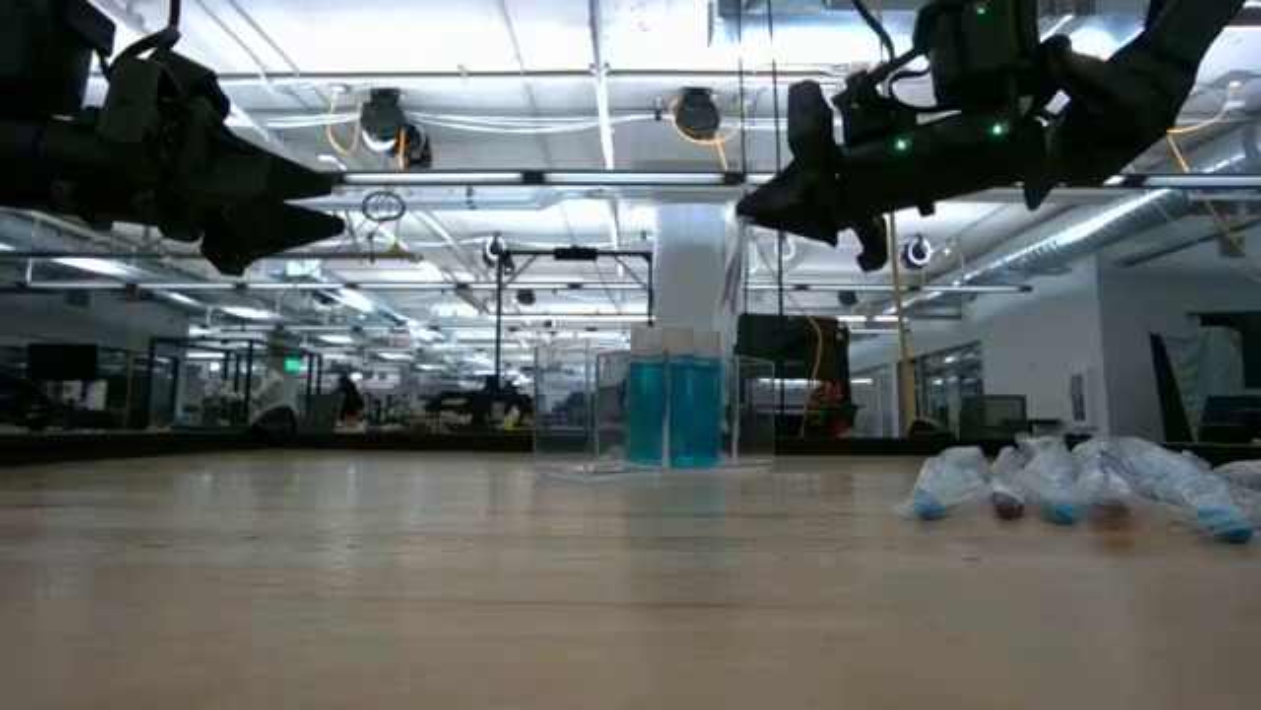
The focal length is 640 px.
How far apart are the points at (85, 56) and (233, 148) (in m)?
0.127
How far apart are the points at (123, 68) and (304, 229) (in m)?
0.141
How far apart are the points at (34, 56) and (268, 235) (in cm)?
15.1
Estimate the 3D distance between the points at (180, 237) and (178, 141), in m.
0.089
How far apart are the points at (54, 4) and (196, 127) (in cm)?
13.3
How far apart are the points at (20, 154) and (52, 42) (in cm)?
7.4
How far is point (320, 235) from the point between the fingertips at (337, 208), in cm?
3.3
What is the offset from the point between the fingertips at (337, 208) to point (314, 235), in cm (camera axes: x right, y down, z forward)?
-2.6, 1.5, 2.0
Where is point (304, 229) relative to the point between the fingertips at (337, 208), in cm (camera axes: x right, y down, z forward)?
-3.3, 1.1, 2.0
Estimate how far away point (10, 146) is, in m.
0.361
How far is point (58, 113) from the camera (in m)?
0.400
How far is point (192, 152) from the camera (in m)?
0.352
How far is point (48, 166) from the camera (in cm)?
36.6
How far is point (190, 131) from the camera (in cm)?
35.4
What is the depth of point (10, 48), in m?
0.367
